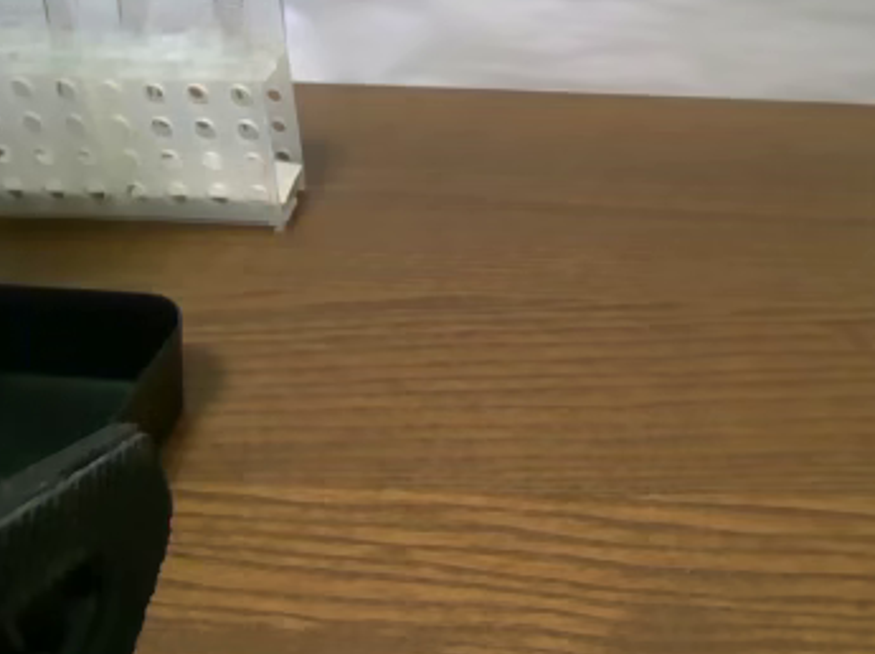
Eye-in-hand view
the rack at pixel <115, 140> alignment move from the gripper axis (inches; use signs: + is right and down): (-9, 3)
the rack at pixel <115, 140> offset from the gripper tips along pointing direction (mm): 309
